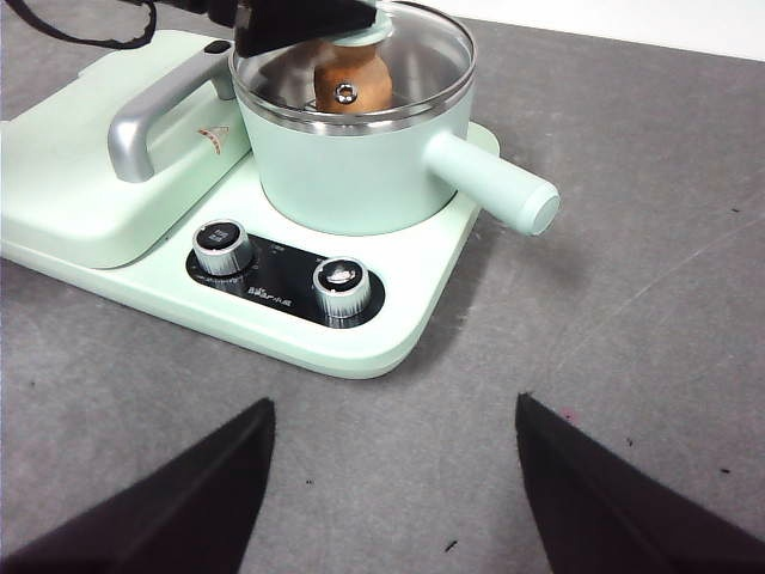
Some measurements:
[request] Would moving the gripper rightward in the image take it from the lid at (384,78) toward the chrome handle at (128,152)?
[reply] No.
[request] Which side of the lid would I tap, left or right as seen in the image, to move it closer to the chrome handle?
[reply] Right.
